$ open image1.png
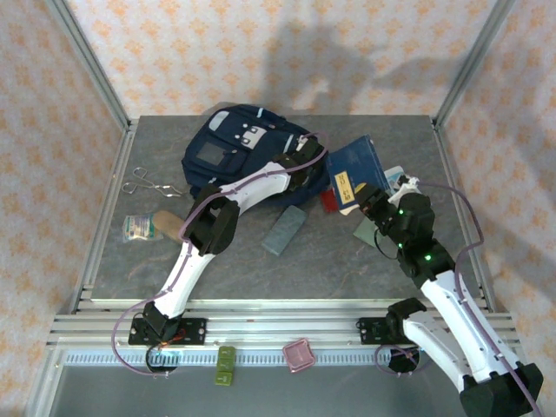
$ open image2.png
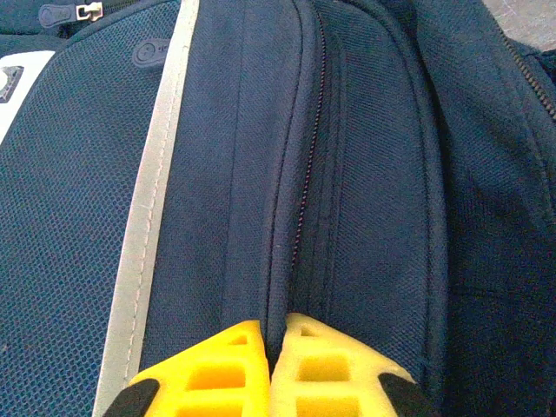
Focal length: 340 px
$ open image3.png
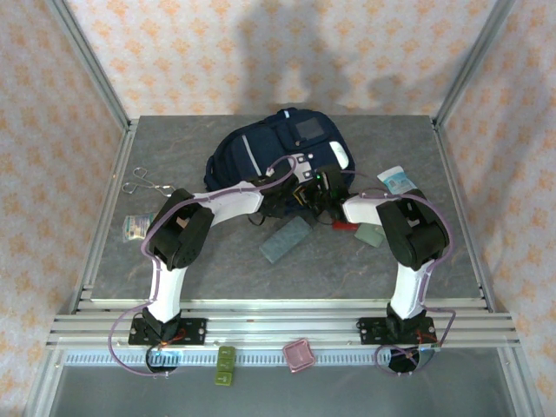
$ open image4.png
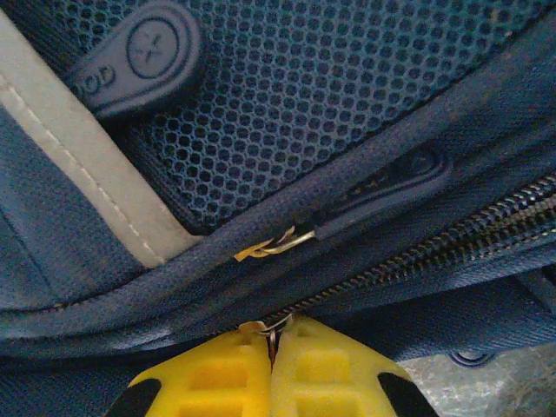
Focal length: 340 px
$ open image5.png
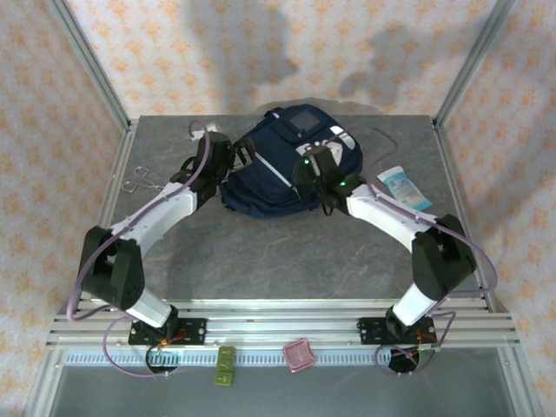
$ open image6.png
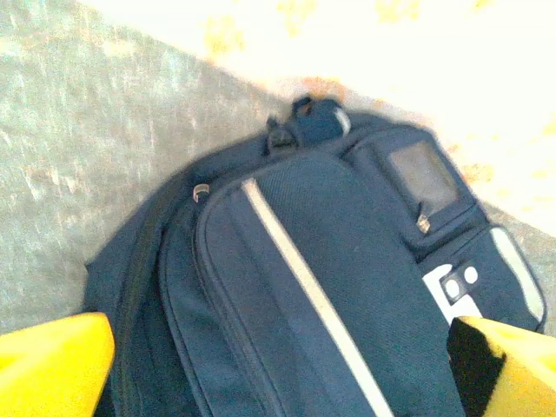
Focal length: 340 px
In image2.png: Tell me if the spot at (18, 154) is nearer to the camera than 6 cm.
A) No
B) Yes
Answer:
A) No
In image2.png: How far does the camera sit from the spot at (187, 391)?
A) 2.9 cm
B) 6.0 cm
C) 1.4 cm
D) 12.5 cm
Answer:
B) 6.0 cm
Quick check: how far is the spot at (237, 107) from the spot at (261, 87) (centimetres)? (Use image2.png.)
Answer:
1.1 cm.
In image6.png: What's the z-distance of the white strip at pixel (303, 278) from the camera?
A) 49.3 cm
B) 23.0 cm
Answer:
B) 23.0 cm
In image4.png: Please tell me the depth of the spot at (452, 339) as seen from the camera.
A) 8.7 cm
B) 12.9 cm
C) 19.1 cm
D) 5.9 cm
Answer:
A) 8.7 cm
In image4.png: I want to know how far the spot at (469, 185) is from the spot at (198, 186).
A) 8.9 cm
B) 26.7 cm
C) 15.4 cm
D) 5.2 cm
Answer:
D) 5.2 cm
